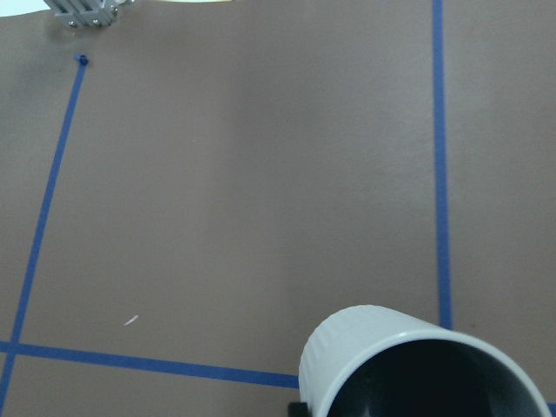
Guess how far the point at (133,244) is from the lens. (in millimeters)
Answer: 403 mm
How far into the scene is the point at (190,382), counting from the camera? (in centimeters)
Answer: 35.1 cm
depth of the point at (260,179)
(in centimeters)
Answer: 39.7 cm
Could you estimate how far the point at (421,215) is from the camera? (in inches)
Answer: 13.9 in
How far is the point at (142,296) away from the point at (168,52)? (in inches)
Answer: 11.0 in
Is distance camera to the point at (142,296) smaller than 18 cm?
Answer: no
